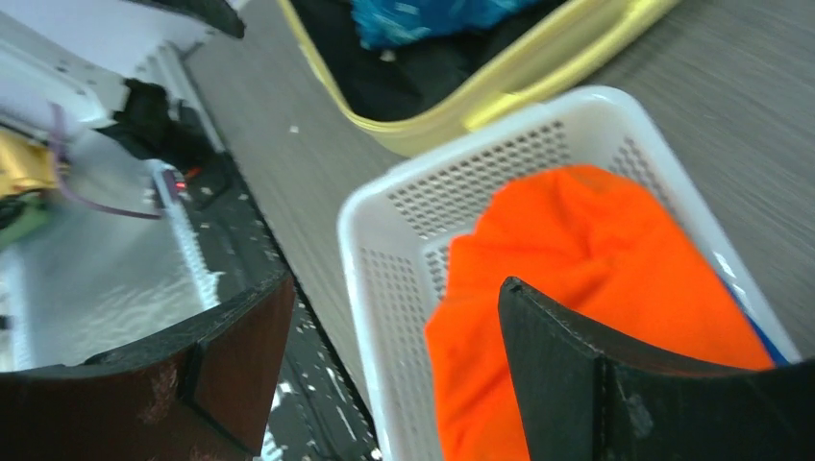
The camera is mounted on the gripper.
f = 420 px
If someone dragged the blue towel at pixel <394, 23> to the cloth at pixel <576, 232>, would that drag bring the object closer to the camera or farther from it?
Closer.
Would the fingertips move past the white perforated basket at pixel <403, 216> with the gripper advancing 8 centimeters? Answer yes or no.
No.
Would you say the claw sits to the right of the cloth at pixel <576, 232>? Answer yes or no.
No.
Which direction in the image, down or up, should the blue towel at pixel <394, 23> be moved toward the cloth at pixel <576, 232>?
Down.
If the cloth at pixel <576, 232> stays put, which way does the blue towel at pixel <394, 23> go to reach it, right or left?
Right.
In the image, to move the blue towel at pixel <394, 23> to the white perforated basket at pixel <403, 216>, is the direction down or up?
Down.
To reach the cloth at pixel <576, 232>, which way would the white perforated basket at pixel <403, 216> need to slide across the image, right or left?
Right.
